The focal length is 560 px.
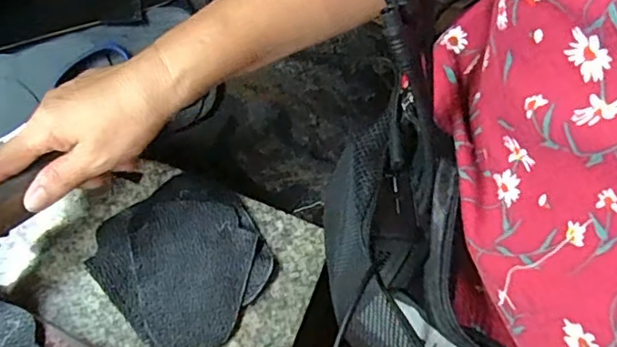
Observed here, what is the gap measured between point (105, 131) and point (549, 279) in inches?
9.60

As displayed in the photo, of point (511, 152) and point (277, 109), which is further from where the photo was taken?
point (277, 109)

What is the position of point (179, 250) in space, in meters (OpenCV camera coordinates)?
(-0.094, 0.056, 0.401)

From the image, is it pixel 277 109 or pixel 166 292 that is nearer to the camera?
pixel 166 292

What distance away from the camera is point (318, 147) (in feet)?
1.546

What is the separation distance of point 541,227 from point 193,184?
25.1 cm

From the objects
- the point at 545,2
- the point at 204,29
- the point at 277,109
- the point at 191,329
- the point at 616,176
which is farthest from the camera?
the point at 277,109

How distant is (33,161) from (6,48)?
6.34 inches

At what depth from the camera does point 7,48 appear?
0.439 m

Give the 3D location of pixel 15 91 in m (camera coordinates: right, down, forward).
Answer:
(-0.237, -0.066, 0.430)

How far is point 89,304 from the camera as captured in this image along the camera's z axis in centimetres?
39.0

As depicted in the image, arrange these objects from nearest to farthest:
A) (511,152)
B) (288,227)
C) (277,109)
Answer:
(511,152), (288,227), (277,109)

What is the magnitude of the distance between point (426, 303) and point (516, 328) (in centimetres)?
10.6

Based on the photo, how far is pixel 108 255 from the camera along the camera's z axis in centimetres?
40.0

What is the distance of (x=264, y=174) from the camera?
1.503 feet

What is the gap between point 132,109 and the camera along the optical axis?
32.4 cm

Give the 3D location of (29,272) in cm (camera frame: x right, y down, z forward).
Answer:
(-20.2, 7.2, 39.3)

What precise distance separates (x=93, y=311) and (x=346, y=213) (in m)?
0.192

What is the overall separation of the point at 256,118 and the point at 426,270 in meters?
0.191

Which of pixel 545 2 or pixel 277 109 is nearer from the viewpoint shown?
pixel 545 2

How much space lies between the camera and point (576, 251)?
0.238 metres

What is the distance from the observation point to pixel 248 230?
1.354 feet

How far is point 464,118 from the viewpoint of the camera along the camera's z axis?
1.056ft
